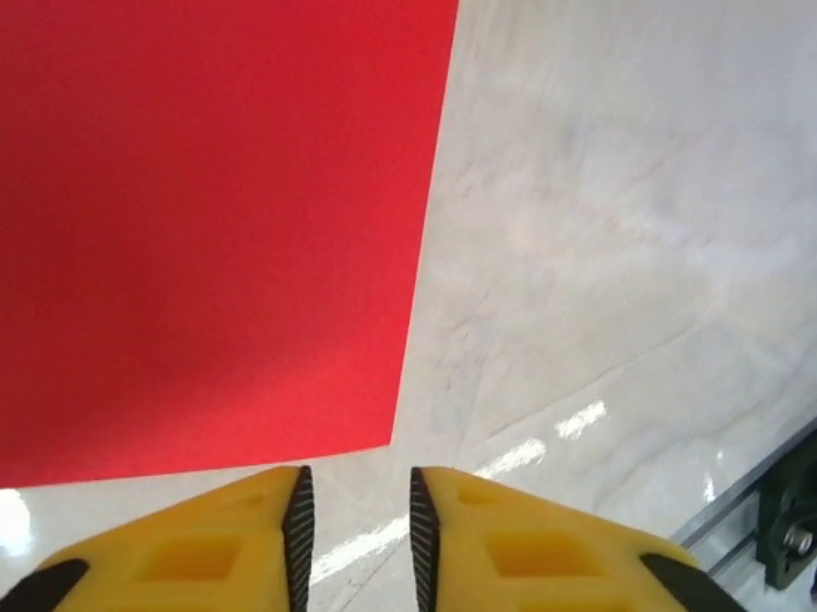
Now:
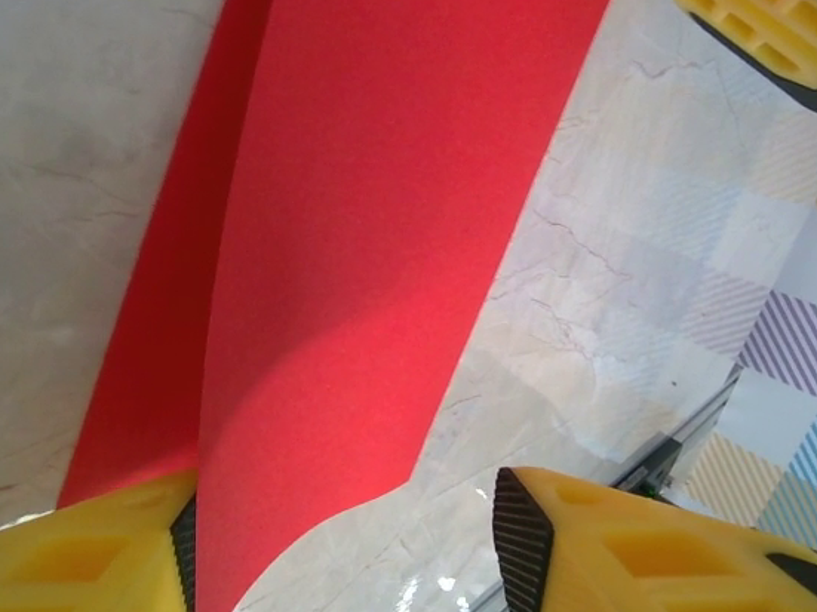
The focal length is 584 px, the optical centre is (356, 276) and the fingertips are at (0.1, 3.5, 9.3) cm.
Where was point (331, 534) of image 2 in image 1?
[340, 484]
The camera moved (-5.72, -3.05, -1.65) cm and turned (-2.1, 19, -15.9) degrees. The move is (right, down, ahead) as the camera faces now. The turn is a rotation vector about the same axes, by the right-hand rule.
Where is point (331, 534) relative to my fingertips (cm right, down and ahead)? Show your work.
Match in image 1: (340, 484)
Lens distortion: small
Without the rotation = (340, 484) rotated by (2.1, -19, 15.9) degrees = (81, 435)
Parallax in x = 81 - 331 = -250 px
Pixels from centre = 81 - 356 = -275 px
Depth = (focal length * move right - pixels from centre * move ahead) / parallax = (584 * (-5.72) - (-275) * (-1.65)) / (-250) = (-3340.48 - 453.75) / (-250) = -3794.23 / (-250) = 15.2 cm
Right of the camera = (x - centre x) * depth / focal length = (331 - 356) * 15.2 / 584 = -0.7 cm
Down from the camera = (y - centre y) * depth / focal length = (534 - 276) * 15.2 / 584 = 6.7 cm
From the fingertips = (right, down, depth) - fingertips = (-0.7, 6.7, 15.2) - (0.1, 3.5, 9.3) = (-0.8, 3.2, 5.9) cm
Between the fingers? no
